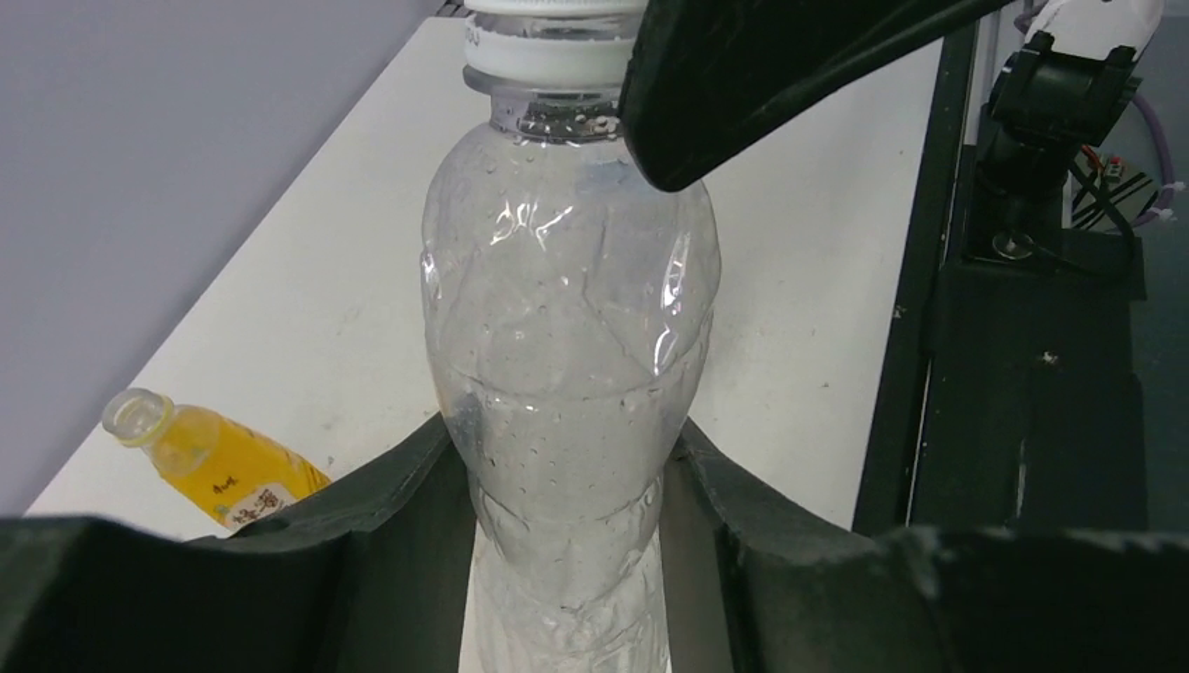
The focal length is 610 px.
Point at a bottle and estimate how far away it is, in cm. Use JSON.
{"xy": [229, 468], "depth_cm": 35.9}
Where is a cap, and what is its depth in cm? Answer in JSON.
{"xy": [547, 62], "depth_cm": 9.7}
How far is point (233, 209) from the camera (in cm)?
70.6
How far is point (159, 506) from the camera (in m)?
0.54
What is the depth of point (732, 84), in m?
0.07
